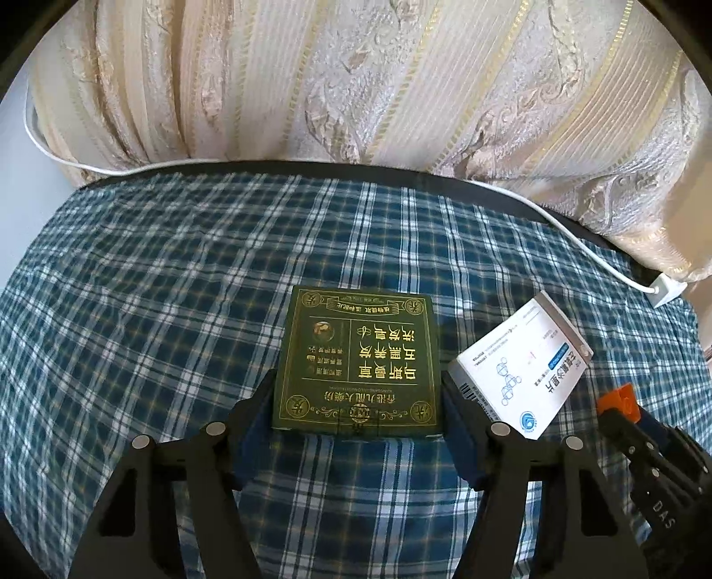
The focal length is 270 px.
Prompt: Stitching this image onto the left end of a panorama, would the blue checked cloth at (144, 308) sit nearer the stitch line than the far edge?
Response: no

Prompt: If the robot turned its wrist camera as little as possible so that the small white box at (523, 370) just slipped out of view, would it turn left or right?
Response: left

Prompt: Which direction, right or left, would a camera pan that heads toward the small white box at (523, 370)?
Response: right

